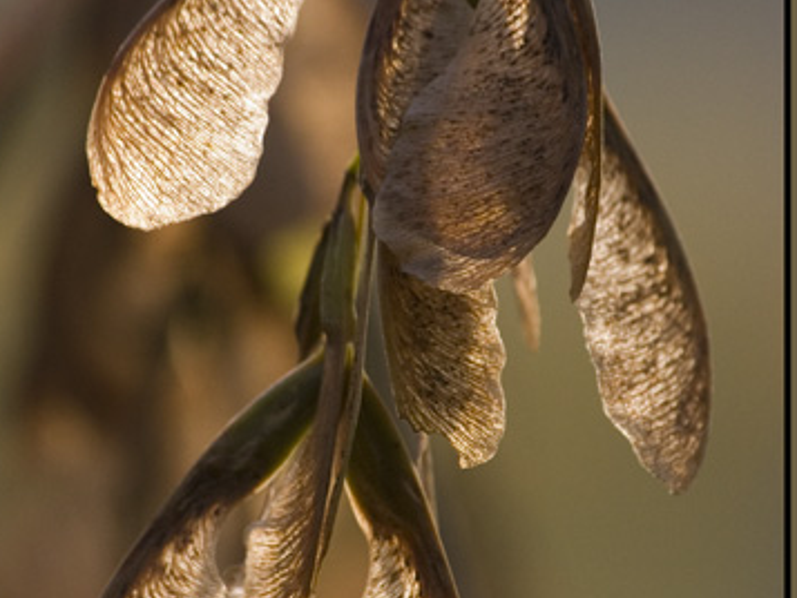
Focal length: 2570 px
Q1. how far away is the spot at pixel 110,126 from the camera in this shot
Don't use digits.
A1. Sixteen centimetres.

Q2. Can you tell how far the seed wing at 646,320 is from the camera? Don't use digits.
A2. Sixteen centimetres.

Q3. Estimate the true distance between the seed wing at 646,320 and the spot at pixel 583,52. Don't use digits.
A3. Two centimetres.

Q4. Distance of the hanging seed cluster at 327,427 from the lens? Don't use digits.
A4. Fifteen centimetres.

